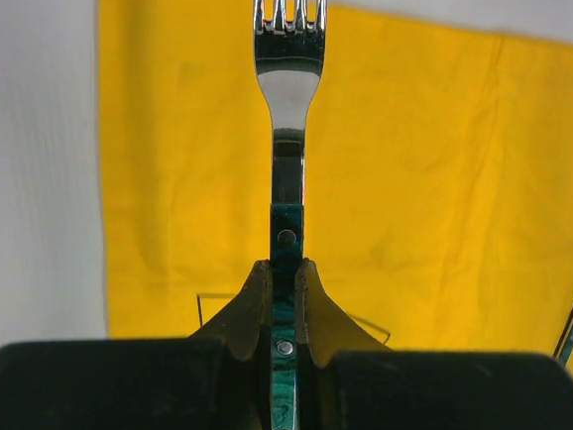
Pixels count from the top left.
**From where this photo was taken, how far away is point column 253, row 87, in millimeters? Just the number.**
247

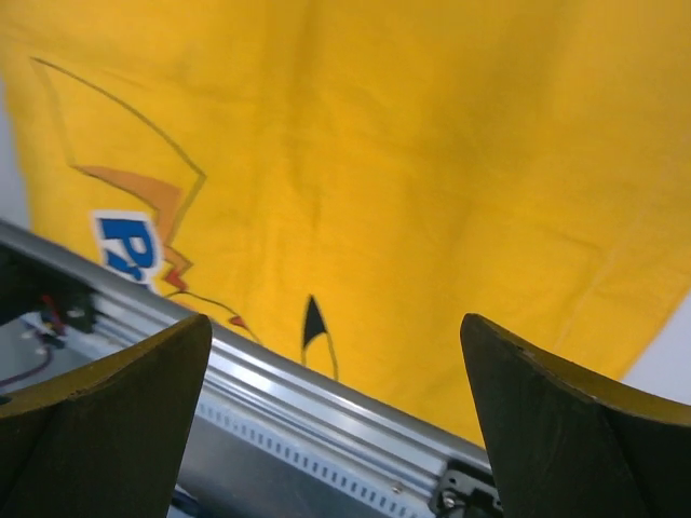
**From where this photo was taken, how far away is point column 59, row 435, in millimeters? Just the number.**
69

